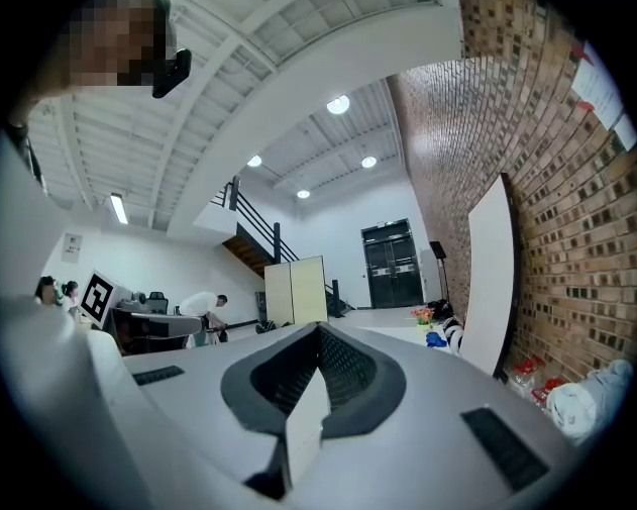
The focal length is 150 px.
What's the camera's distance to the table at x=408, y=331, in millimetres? about 1006 mm
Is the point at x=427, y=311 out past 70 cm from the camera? yes
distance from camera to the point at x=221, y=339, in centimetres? about 237.5 cm
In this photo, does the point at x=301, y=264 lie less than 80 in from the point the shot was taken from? no
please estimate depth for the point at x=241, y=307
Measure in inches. about 176.0 in
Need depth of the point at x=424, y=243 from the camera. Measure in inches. about 191.4 in
